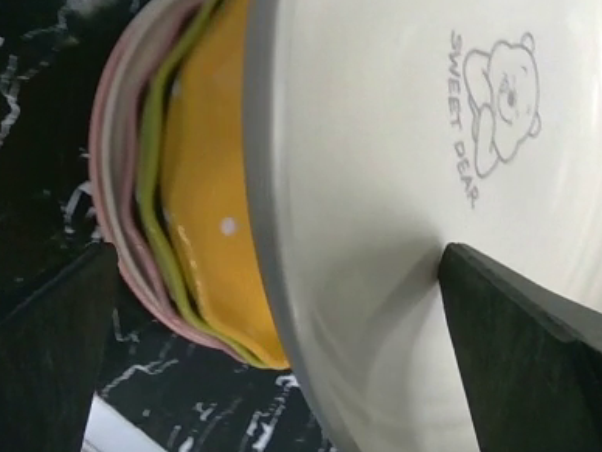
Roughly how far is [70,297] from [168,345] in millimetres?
207

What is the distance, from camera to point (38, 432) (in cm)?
10.4

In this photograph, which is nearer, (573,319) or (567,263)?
(573,319)

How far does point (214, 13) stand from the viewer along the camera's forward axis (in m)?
0.247

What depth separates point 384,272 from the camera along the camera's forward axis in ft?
0.437

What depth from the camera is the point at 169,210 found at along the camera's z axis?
0.772ft

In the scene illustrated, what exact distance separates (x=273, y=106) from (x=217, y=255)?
17.3 cm

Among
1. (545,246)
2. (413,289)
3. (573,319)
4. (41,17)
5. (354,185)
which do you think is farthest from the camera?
(41,17)

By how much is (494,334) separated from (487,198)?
5.6cm

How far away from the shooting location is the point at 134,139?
249 mm

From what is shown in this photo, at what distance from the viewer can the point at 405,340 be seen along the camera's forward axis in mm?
142

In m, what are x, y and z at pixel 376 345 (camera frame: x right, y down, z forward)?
(0.016, 0.025, 0.132)

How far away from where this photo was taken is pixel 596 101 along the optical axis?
0.194 meters

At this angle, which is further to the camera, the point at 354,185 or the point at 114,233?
the point at 114,233

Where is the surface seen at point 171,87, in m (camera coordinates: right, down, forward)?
(-0.051, -0.055, 0.237)

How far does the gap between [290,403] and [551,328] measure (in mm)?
308

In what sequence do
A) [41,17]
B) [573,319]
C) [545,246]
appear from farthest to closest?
[41,17] → [545,246] → [573,319]

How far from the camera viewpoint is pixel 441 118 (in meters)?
0.142

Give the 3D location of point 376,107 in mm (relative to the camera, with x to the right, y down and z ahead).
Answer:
(15, -24, 124)

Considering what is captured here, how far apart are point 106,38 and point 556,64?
0.204 m

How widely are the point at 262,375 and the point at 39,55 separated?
0.215m

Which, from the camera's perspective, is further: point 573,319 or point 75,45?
point 75,45

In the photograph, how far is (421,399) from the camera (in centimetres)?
14.6
